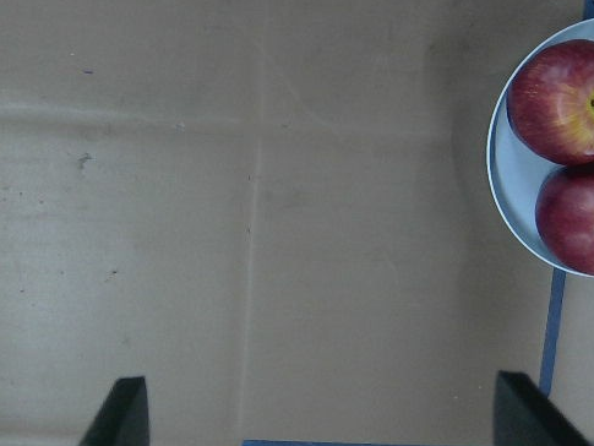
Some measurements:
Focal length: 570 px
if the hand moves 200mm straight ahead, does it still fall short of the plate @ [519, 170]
Yes
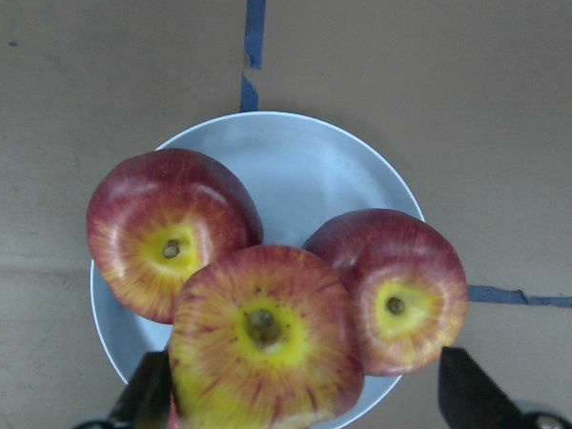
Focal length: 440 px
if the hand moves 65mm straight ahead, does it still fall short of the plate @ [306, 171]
Yes
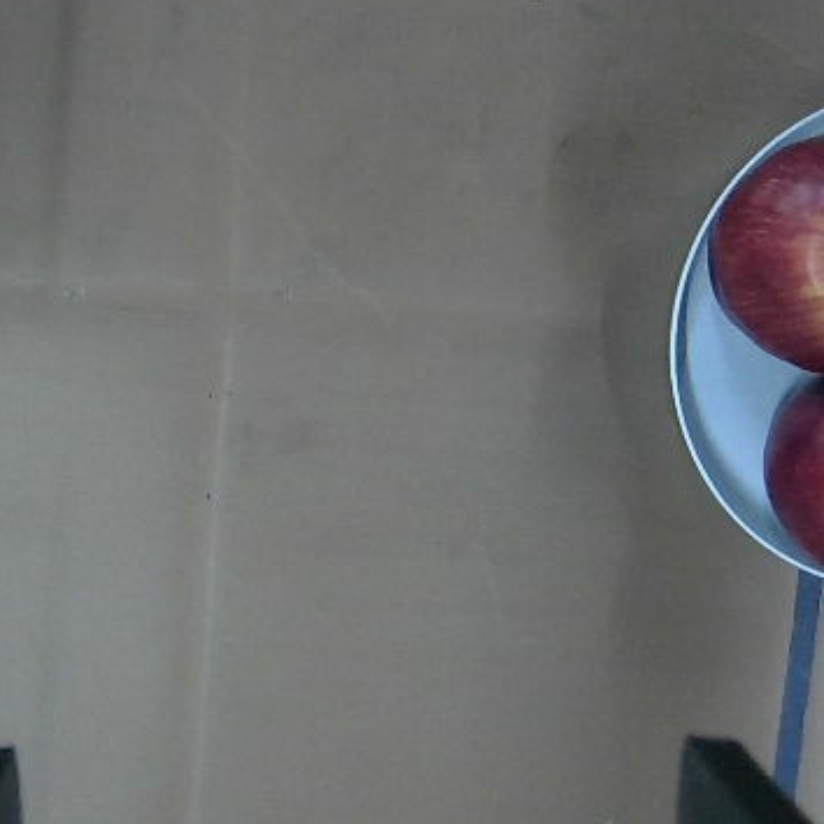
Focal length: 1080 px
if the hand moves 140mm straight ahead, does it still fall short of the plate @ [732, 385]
Yes
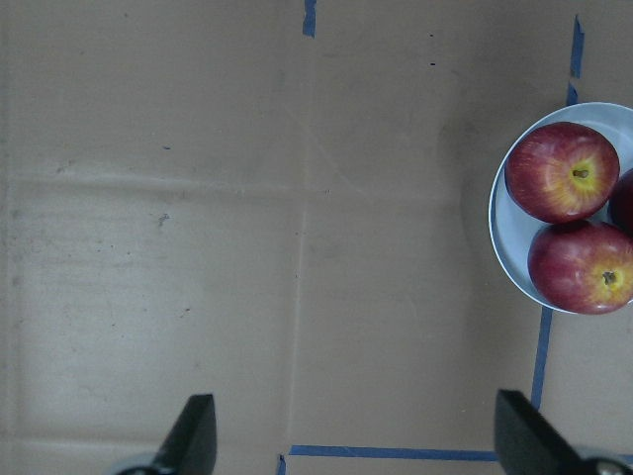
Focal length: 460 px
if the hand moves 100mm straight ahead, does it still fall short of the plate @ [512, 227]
Yes
